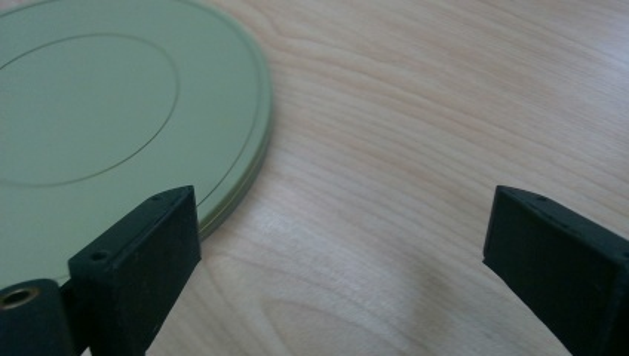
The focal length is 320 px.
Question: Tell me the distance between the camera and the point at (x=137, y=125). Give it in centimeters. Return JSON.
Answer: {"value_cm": 13.0}

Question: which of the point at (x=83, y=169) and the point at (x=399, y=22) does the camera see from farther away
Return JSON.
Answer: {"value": "point at (x=399, y=22)"}

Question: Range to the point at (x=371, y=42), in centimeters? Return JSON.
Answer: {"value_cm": 18.1}

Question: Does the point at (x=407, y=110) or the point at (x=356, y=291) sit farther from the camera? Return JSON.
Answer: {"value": "point at (x=407, y=110)"}

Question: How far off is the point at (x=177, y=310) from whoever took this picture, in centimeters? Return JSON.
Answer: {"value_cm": 10.9}

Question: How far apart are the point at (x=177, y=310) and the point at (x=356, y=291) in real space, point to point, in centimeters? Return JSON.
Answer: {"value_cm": 6.2}

